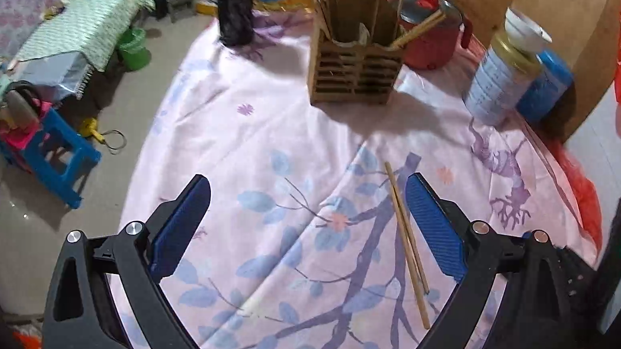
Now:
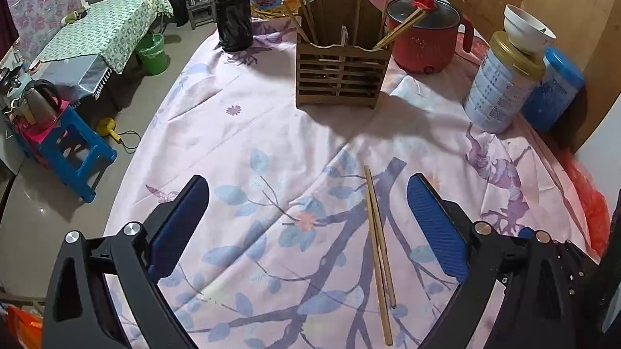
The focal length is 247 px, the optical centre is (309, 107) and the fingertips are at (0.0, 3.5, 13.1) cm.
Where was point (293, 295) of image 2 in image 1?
[336, 296]
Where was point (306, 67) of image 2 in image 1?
[325, 64]
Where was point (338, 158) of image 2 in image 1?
[360, 155]
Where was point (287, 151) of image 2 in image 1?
[308, 151]
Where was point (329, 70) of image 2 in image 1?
[347, 67]
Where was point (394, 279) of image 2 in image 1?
[425, 267]
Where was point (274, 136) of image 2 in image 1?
[293, 136]
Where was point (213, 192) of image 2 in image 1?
[235, 198]
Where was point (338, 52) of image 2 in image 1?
[357, 50]
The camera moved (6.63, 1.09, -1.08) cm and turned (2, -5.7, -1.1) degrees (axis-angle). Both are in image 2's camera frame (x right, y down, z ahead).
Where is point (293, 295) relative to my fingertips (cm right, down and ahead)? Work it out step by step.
Same point in image 1: (336, 296)
Lens distortion: too large to triangulate
Depth by eye ≈ 22.0 cm
Right of the camera ≈ -1.8 cm
Down from the camera ≈ 21.2 cm
Offset = (right, down, depth) - fingertips = (-1.8, 21.2, 22.0) - (0.0, 3.5, 13.1) = (-1.8, 17.7, 8.9) cm
If I closed now, would that point be between the fingertips? no
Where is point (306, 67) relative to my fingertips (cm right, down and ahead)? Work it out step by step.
Same point in image 1: (325, 64)
Lens distortion: small
With the camera's turn undone = (325, 64) rotated by (-2, 5.7, 1.1) degrees = (351, 73)
Shift in x = 351 - 306 = 45 px
Pixels from centre = 351 - 309 = 42 px
Depth = (focal length · move right - pixels from centre · move ahead) / shift = (247 · 6.63 - 42 · (-1.08)) / 45 = (1637.61 - (-45.36)) / 45 = 1682.97 / 45 = 37.4 cm
Right of the camera ≈ -0.5 cm
Down from the camera ≈ -6.3 cm
Offset = (right, down, depth) - fingertips = (-0.5, -6.3, 37.4) - (0.0, 3.5, 13.1) = (-0.5, -9.8, 24.3) cm
If I closed now, would that point be between the fingertips? no
